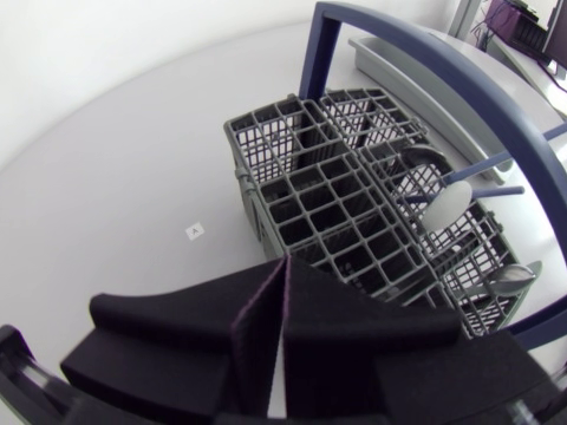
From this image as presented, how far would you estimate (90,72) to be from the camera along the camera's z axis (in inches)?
14.07

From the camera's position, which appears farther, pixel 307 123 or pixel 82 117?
pixel 82 117

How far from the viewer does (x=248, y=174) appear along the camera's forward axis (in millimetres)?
160

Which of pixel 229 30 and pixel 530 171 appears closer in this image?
pixel 530 171

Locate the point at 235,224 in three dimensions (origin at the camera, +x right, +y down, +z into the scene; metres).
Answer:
(-0.051, 0.013, 0.281)

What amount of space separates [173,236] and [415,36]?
0.904 feet

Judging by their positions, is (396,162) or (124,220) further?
(124,220)

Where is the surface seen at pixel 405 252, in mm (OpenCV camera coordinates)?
(69, 24, 141)

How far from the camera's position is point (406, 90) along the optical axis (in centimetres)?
36.0

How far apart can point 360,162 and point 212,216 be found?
181 millimetres

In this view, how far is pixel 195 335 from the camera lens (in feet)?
0.135

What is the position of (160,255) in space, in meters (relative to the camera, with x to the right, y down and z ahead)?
(-0.131, 0.047, 0.262)

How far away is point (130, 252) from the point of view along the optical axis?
261 millimetres

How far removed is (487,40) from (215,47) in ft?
4.317

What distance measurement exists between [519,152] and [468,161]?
13.63 inches

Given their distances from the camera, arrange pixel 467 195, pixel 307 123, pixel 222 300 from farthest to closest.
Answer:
pixel 307 123 > pixel 467 195 > pixel 222 300

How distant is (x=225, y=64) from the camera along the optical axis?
17.15 inches

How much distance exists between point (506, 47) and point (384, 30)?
1284 millimetres

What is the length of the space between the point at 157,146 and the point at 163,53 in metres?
0.262

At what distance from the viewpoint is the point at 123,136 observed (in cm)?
34.5

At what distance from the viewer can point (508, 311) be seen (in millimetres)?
119

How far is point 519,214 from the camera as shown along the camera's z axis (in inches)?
11.42

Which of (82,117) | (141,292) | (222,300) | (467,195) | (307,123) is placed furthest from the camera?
(82,117)
